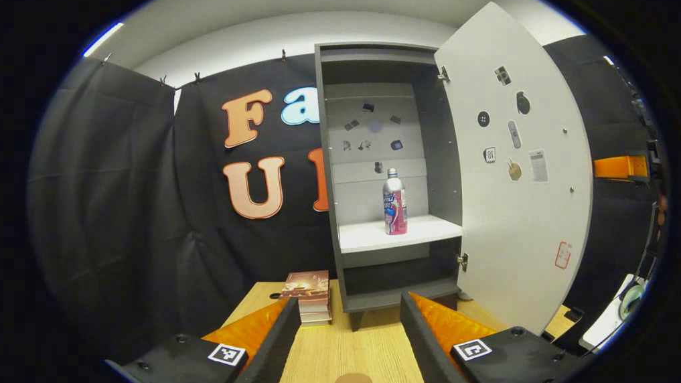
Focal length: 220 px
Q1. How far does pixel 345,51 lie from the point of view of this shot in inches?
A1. 19.4 inches

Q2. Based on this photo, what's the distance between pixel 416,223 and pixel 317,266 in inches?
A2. 22.7 inches

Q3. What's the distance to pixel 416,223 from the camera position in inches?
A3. 27.0 inches

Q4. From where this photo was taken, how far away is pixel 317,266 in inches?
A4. 39.8 inches

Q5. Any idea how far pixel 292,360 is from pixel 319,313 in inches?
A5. 8.3 inches

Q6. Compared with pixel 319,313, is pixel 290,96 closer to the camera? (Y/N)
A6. N

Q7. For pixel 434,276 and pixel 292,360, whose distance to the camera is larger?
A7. pixel 434,276

